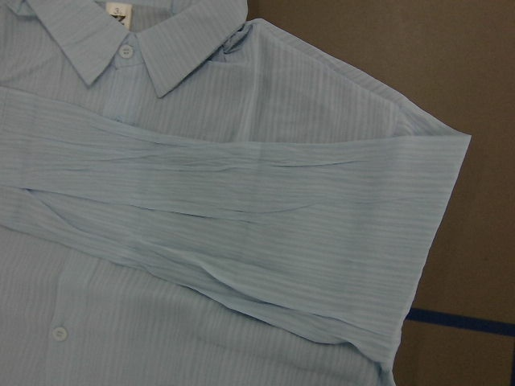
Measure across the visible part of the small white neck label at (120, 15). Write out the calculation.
Real size ≈ 2.0 cm
Edges: (110, 15), (131, 16)
Apparent size = sqrt((131 - 110)^2 + (16 - 15)^2) = 21 px
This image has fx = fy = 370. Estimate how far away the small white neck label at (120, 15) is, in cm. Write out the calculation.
Distance = focal length * real size / apparent size = 370 * 2.0 / 21 = 35.2 cm
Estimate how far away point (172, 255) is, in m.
0.313
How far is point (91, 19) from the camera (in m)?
0.341
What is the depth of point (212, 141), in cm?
32.4
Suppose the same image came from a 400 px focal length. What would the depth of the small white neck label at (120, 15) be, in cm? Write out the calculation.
Distance = focal length * real size / apparent size = 400 * 2.0 / 21 = 38.1 cm
